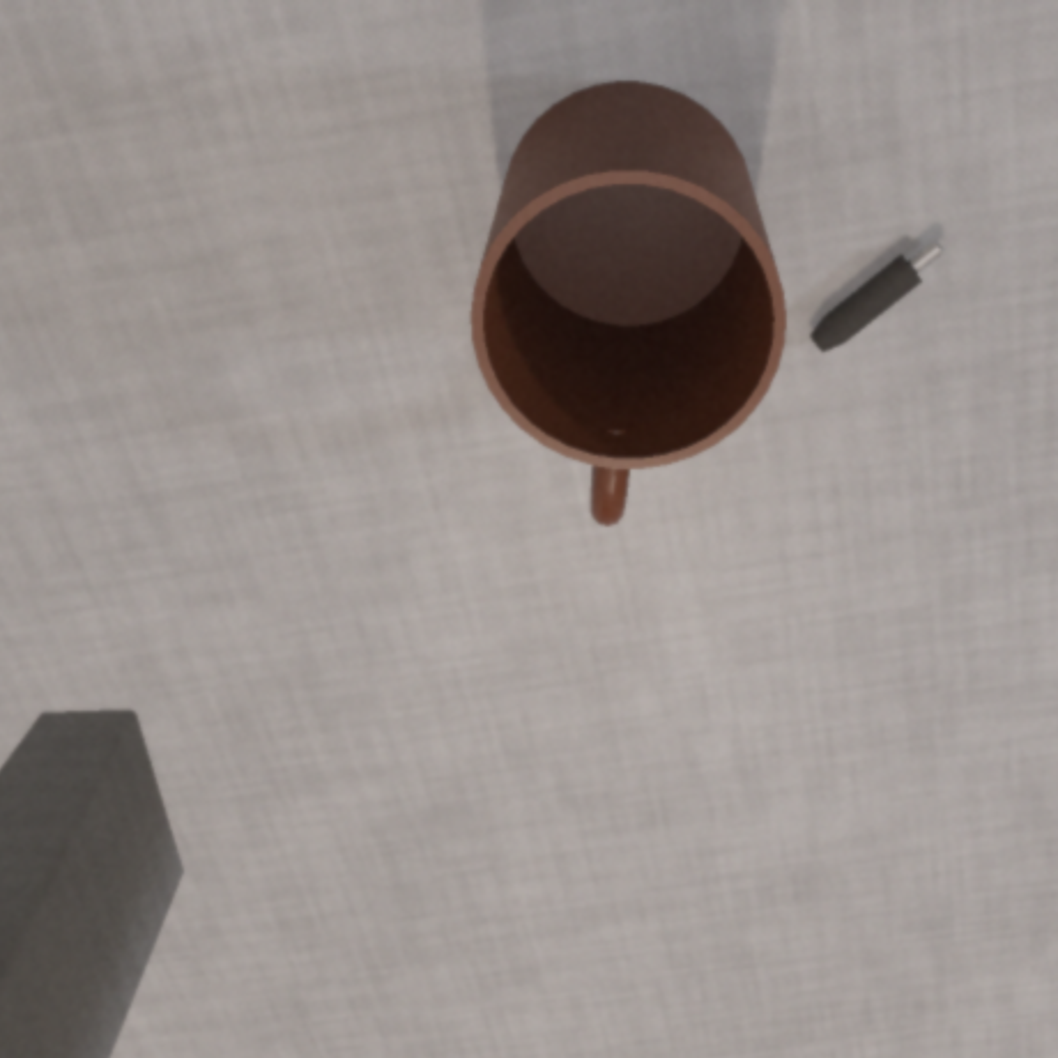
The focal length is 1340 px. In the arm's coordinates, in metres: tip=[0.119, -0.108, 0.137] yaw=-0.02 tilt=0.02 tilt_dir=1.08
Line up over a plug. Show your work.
Plug: at (872, 297)
Where the gripper would land: (644, 175)
Offset right in the image ≈ 0.070 m
Offset up in the image ≈ -0.066 m
Image right, in the arm's axes = (cos(yaw), sin(yaw)) = (cos(-0.02), sin(-0.02)) = (1.000, -0.020)
Image up, in the arm's axes = (-sin(yaw), cos(yaw)) = (0.020, 1.000)
Move = offset right · image right + offset up · image up = 0.070 · (1.000, -0.020) + (-0.066) · (0.020, 1.000) = (0.069, -0.067) m
Target = tip + move = (0.119, -0.108) + (0.069, -0.067) = (0.188, -0.175) m
Length of the move = √(0.069² + (-0.067)²) = 0.096 m
Lined up before moving (within 0.02 m)? 0.096 ≥ 0.02, so no
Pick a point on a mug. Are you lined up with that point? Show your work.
Mug: at (629, 286)
Where the gripper would land: (644, 175)
Offset right in the image ≈ -0.006 m
Offset up in the image ≈ -0.061 m
Image right, in the arm's axes = (cos(yaw), sin(yaw)) = (cos(-0.02), sin(-0.02)) = (1.000, -0.020)
Image up, in the arm's axes = (-sin(yaw), cos(yaw)) = (0.020, 1.000)
Move = offset right · image right + offset up · image up = -0.006 · (1.000, -0.020) + (-0.061) · (0.020, 1.000) = (-0.007, -0.061) m
Target = tip + move = (0.119, -0.108) + (-0.007, -0.061) = (0.112, -0.169) m
Length of the move = √((-0.007)² + (-0.061)²) = 0.061 m
Lined up (within 0.02 m)? 0.061 ≥ 0.02, so no
